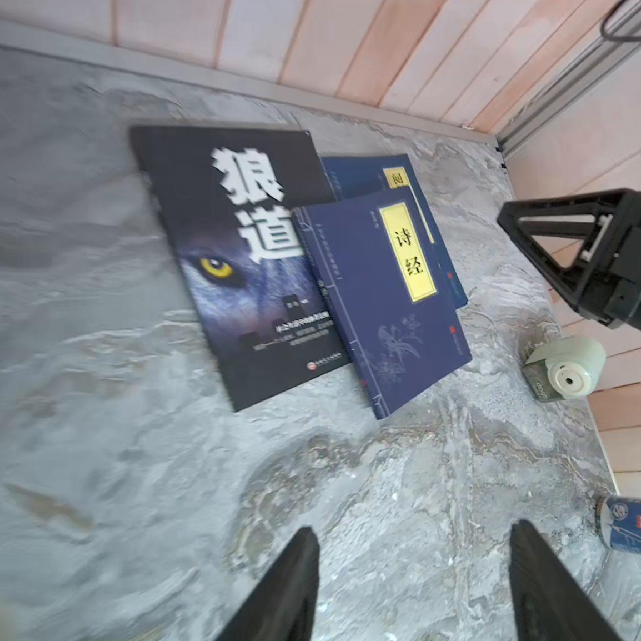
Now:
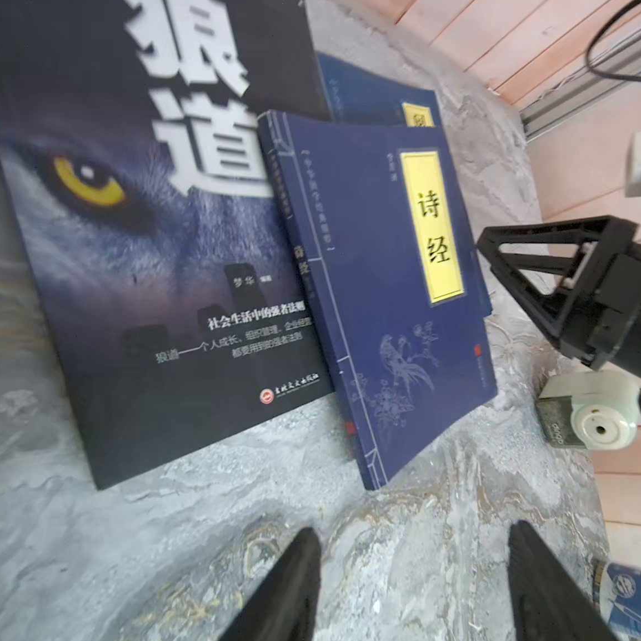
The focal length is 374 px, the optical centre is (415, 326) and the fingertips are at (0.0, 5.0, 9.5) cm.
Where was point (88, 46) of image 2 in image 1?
[206, 199]
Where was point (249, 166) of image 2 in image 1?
[289, 240]
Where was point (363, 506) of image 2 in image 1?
[379, 434]
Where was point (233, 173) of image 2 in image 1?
[280, 245]
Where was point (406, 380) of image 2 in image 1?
[399, 353]
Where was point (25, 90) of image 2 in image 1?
[186, 230]
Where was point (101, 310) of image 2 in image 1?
[229, 327]
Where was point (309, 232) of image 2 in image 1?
[325, 271]
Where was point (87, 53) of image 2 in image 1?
[207, 203]
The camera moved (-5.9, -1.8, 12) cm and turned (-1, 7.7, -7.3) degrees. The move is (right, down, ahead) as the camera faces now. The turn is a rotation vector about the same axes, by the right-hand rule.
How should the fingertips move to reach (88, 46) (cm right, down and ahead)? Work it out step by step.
Same point in image 1: (206, 199)
Lens distortion: small
Without the rotation = (206, 199) rotated by (1, -7.7, 7.3) degrees = (153, 149)
Parallax in y = 149 − 46 = 103 px
Pixels from centre = 149 − 326 = -177 px
Depth = (focal length × move down − pixels from centre × move ahead) / parallax = (374 × (-1.8) − (-177) × 12) / 103 = (-673.2 − (-2124)) / 103 = 1450.8 / 103 = 14.1 cm
Right of the camera ≈ -12.3 cm
Down from the camera ≈ -9.9 cm
From the fingertips = (right, down, depth) − fingertips = (-12.3, -9.9, 14.1) − (0.0, 5.0, 9.5) = (-12.3, -14.9, 4.6) cm
Is that point where the fingertips would close? no
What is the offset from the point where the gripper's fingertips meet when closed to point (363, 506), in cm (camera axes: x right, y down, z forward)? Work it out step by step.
Same point in image 1: (379, 434)
Lens distortion: small
Without the rotation = (379, 434) rotated by (1, -7.7, 7.3) degrees = (314, 421)
Parallax in y = 421 − 506 = -85 px
Pixels from centre = 421 − 326 = 95 px
Depth = (focal length × move down − pixels from centre × move ahead) / parallax = (374 × (-1.8) − 95 × 12) / (-85) = (-673.2 − 1140) / (-85) = -1813.2 / (-85) = 21.3 cm
Right of the camera ≈ -2.9 cm
Down from the camera ≈ 9.6 cm
From the fingertips = (right, down, depth) − fingertips = (-2.9, 9.6, 21.3) − (0.0, 5.0, 9.5) = (-2.9, 4.6, 11.8) cm
Is that point where the fingertips would close? no
